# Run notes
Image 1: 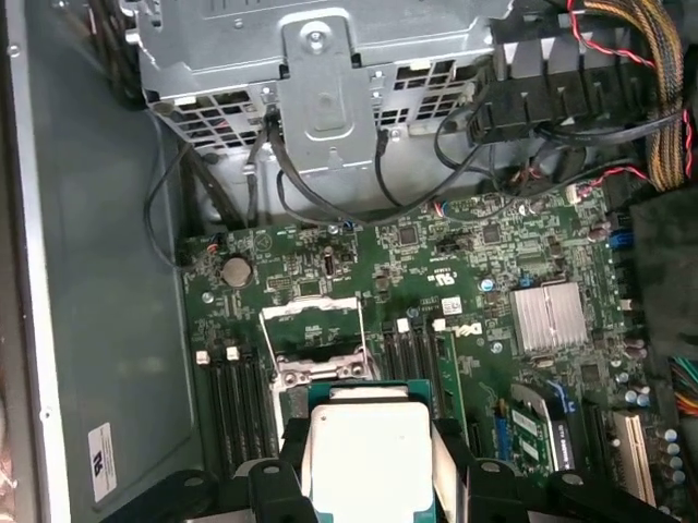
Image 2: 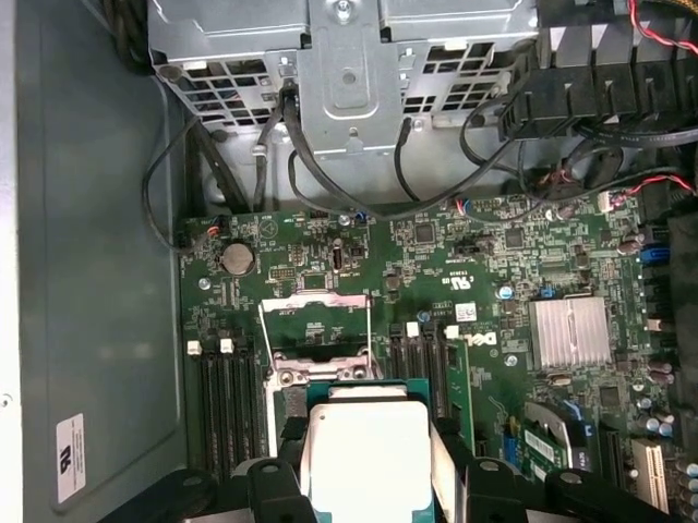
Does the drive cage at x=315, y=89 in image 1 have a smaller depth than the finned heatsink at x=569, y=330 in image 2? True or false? true
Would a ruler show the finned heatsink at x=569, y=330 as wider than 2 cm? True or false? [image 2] true
